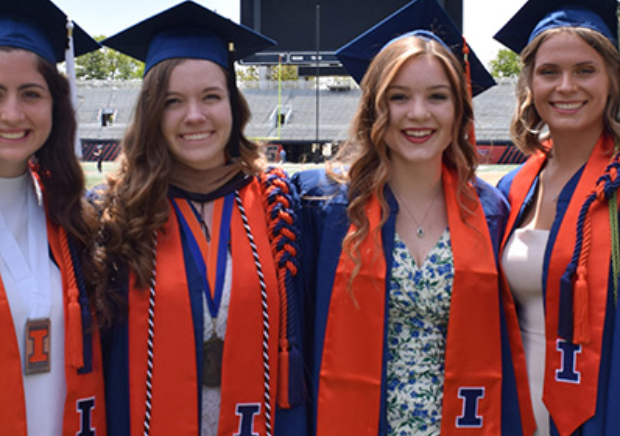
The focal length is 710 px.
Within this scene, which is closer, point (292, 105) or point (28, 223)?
point (28, 223)

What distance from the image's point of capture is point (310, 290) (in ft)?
7.16

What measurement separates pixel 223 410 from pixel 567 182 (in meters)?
1.26

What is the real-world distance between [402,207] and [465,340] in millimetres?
431

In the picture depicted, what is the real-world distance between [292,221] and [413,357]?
1.70ft

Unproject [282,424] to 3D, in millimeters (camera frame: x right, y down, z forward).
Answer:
(-79, 586, 2060)

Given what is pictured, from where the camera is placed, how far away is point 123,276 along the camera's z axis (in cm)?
201

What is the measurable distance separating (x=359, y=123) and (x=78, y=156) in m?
0.89

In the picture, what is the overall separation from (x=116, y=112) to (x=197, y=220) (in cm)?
4091

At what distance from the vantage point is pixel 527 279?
7.17 ft

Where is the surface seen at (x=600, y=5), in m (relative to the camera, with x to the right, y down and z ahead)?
(0.98, -0.72, 2.41)

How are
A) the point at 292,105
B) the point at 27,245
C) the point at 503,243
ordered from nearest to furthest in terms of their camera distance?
the point at 27,245 < the point at 503,243 < the point at 292,105

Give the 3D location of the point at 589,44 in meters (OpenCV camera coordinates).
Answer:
(0.91, -0.57, 2.32)

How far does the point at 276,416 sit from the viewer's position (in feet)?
6.75

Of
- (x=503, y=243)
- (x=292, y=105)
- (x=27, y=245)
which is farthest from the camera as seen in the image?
(x=292, y=105)

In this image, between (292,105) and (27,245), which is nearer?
(27,245)

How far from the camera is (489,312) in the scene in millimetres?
2073

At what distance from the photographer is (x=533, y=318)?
2.19m

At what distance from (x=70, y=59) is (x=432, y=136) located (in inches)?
45.9

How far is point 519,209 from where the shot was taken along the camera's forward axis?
237cm

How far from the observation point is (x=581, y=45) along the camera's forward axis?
7.59ft

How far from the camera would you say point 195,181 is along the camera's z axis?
7.12 ft

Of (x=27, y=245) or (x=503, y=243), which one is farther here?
(x=503, y=243)
